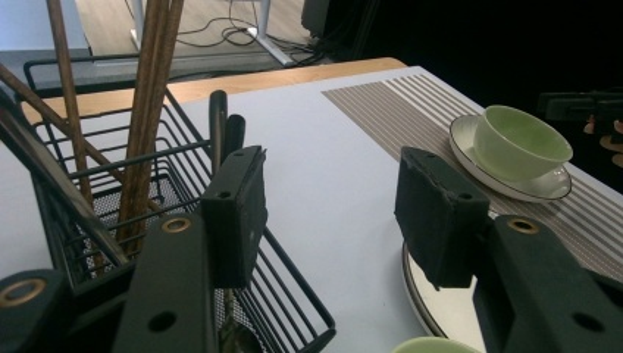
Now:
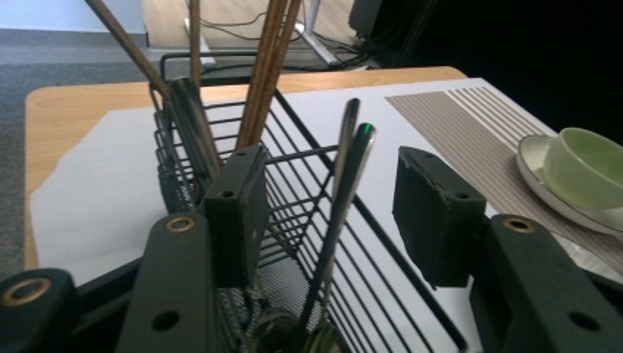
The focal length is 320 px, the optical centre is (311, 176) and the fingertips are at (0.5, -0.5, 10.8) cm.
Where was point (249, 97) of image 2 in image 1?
[136, 101]
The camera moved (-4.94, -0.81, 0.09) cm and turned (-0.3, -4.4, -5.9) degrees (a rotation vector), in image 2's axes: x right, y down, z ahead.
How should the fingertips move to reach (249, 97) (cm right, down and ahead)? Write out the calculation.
In image 1: (136, 101)
Lens distortion: small
Corrected for the turn = (136, 101) rotated by (0.3, 4.4, 5.9) degrees = (175, 86)
Shift in x = 175 - 249 = -74 px
Pixels from centre = 175 - 311 = -136 px
Depth = (focal length * move right - pixels from centre * move ahead) / shift = (320 * (-4.94) - (-136) * 0.09) / (-74) = (-1580.8 - (-12.24)) / (-74) = -1568.56 / (-74) = 21.2 cm
Right of the camera = (x - centre x) * depth / focal length = (249 - 311) * 21.2 / 320 = -4.1 cm
Down from the camera = (y - centre y) * depth / focal length = (97 - 176) * 21.2 / 320 = -5.2 cm
From the fingertips = (right, down, depth) - fingertips = (-4.1, -5.2, 21.2) - (0.5, -0.5, 10.8) = (-4.6, -4.7, 10.4) cm
Between the fingers? no
